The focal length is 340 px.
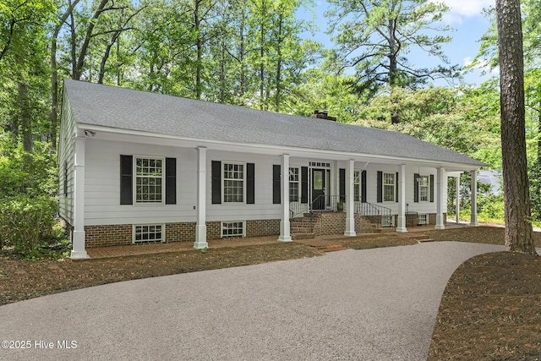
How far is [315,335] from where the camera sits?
4098mm

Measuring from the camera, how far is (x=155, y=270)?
7.20m

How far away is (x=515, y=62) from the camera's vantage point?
797 centimetres

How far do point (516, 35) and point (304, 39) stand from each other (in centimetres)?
2147

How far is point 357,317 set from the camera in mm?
4742

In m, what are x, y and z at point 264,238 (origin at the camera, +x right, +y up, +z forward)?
(-0.22, -2.05, 12.02)

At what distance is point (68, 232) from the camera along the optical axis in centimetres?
1145

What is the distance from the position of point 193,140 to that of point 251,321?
600 centimetres

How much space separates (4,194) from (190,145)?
10.1 m

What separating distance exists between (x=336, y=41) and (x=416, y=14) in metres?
5.95

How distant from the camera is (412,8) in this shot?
82.8 feet

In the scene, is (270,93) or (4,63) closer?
(4,63)

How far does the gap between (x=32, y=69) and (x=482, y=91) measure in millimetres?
24771

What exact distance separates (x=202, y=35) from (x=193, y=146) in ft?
60.2

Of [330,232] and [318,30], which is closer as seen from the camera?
[330,232]

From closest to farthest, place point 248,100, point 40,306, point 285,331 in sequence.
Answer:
point 285,331, point 40,306, point 248,100

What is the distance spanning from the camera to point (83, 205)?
8.26m

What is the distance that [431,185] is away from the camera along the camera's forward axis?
18.5 m

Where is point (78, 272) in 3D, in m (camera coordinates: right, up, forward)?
(-3.86, -1.85, 6.87)

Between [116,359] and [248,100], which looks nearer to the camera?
[116,359]

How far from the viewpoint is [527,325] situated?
11.4 ft

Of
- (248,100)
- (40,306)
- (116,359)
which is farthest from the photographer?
(248,100)

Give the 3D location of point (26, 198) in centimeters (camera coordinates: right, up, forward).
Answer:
(-725, -53, 1016)
